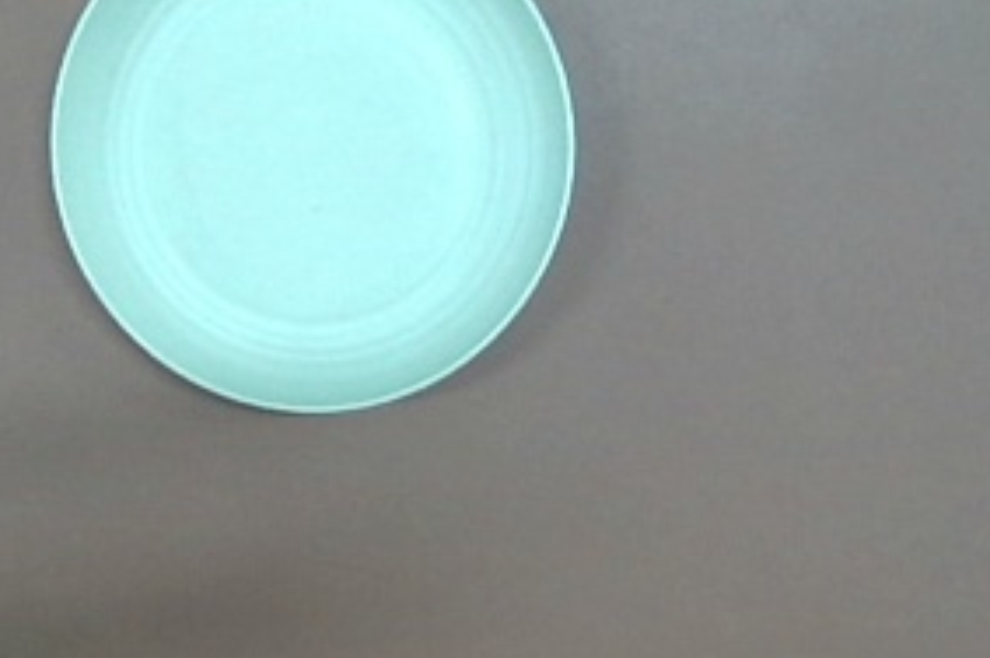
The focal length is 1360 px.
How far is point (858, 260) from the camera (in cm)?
60.9
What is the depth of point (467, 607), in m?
0.646
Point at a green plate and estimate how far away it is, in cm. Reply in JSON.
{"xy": [309, 120], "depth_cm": 59.8}
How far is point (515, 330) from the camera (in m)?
0.619
